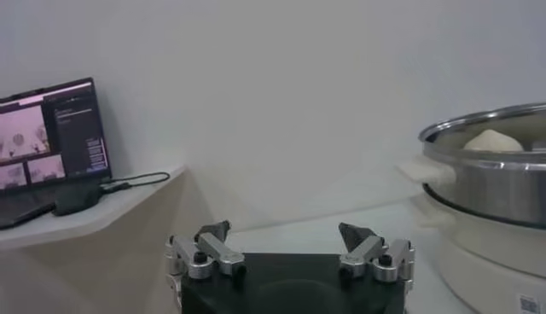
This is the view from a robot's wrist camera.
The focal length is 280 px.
How much distance separates the camera from pixel (140, 281)?
75.2 cm
Could you estimate how far pixel (124, 298) is from the camera?
76.4 cm
is pixel (115, 153) closer than 120 cm to the camera
True or false?
true
How far does pixel (124, 298) sit from pixel (368, 98)?
82.1 cm
30 cm — is pixel (479, 32) closer than that to the camera? True or false?
false
For this image, determine the depth of pixel (368, 98).
63.8 cm
How much is the distance from pixel (479, 32) to pixel (115, 153)?
88.5 cm
From where this photo was taken, how far away is pixel (479, 50)?
60.7 cm
